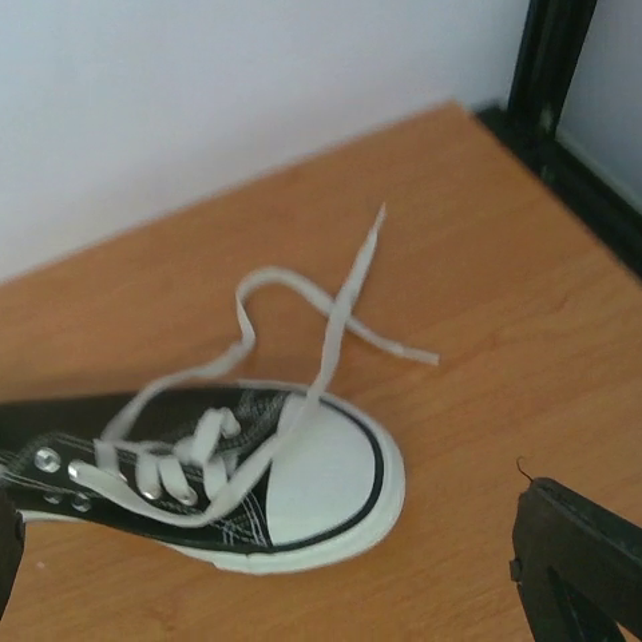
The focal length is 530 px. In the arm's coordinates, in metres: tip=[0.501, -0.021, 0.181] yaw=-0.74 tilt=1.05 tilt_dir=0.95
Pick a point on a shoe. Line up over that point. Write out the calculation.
Shoe: pixel (258, 478)
Spot straight below the gripper: (341, 604)
Error right in the picture ≈ -0.028 m
Error up in the picture ≈ 0.044 m
Picture right, in the arm's axes = (cos(yaw), sin(yaw)) = (cos(-0.74), sin(-0.74)) = (0.738, -0.674)
Picture up, in the arm's axes = (-sin(yaw), cos(yaw)) = (0.674, 0.738)
Move = error right · picture right + error up · picture up = -0.028 · (0.738, -0.674) + 0.044 · (0.674, 0.738) = (0.009, 0.051) m
Target = tip + move = (0.501, -0.021) + (0.009, 0.051) = (0.510, 0.030) m
Distance to move = √(0.009² + 0.051²) = 0.052 m
Lined up to begin with (within 0.02 m)? 0.052 ≥ 0.02, so no
